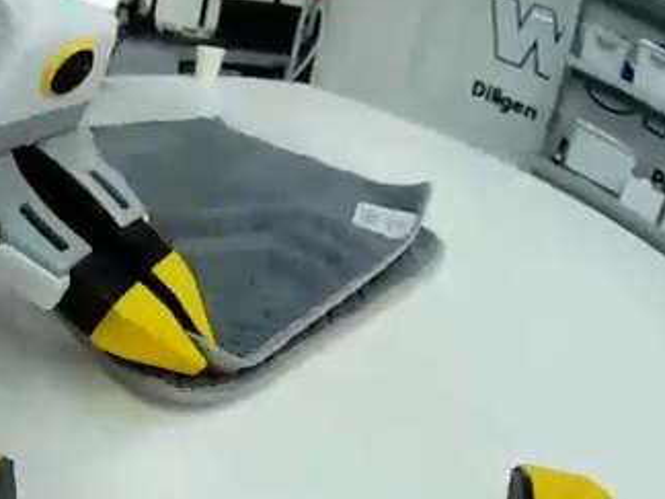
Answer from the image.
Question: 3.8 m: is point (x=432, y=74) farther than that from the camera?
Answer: No

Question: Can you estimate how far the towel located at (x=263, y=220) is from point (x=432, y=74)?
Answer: 2.74 m

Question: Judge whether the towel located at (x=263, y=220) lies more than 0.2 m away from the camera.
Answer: Yes

